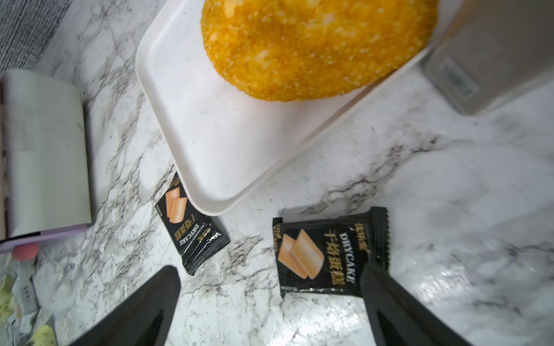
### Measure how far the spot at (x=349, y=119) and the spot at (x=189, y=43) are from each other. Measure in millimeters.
about 187 mm

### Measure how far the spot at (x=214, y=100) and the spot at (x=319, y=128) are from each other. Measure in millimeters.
about 110 mm

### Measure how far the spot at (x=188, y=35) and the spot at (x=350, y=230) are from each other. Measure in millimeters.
about 242 mm

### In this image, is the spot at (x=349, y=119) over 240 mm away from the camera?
no

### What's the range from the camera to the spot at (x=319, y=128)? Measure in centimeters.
about 14.9 cm

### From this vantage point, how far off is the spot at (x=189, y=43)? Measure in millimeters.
about 213 mm

